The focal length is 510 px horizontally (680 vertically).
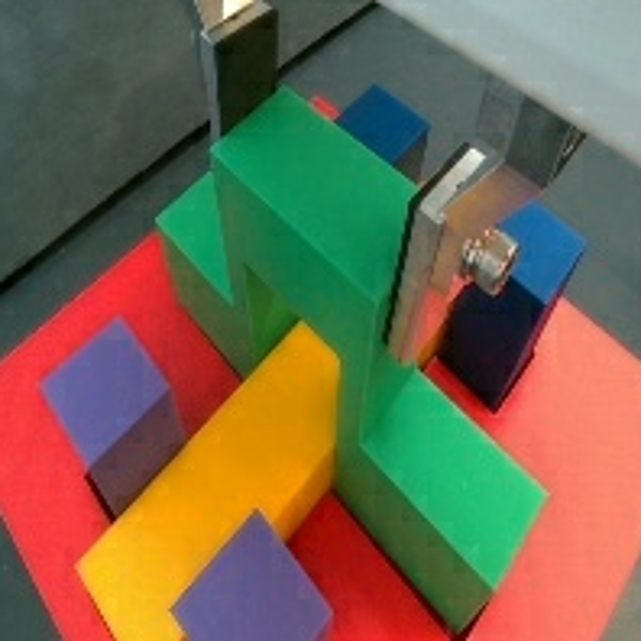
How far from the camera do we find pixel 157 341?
8.91 inches

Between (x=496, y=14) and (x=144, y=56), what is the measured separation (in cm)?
32.9

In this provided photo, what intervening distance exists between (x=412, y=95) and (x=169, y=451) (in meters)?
0.310

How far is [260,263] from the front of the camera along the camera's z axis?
0.508 feet

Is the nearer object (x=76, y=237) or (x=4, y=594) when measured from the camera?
(x=4, y=594)

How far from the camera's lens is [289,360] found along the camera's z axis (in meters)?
0.192

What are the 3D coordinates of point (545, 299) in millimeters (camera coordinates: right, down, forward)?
(75, -5, 175)

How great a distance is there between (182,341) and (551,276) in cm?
15.1

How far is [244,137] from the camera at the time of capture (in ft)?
0.485

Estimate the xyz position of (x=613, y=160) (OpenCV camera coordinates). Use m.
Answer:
(0.209, -0.086, 0.377)

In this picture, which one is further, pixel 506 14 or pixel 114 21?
pixel 114 21

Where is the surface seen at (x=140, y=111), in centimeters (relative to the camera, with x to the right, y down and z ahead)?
(-12.3, -10.7, 34.2)

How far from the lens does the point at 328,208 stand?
0.444ft

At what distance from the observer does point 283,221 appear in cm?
13.5

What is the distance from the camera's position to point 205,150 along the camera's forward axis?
0.368 m

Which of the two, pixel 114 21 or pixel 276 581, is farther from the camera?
pixel 114 21

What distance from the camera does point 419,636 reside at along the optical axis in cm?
17.6

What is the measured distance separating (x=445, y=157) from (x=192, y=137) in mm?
184

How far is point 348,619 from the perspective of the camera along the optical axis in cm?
17.7

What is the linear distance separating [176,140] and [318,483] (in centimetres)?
24.5

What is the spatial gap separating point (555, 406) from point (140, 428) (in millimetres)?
169

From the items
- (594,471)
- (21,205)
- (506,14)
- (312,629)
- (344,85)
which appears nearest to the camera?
(506,14)

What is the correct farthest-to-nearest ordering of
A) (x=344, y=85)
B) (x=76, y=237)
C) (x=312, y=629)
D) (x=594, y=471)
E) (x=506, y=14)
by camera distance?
(x=344, y=85), (x=76, y=237), (x=594, y=471), (x=312, y=629), (x=506, y=14)
